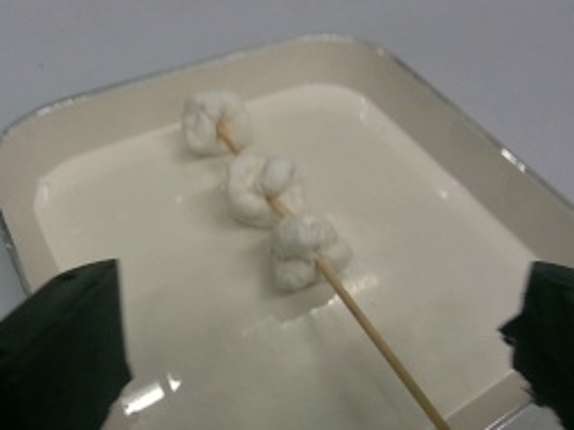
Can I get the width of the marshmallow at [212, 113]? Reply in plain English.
The marshmallow at [212, 113] measures 0.023 metres across.
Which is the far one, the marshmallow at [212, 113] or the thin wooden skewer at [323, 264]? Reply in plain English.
Depth comparison of the marshmallow at [212, 113] and the thin wooden skewer at [323, 264]: the farther is the marshmallow.
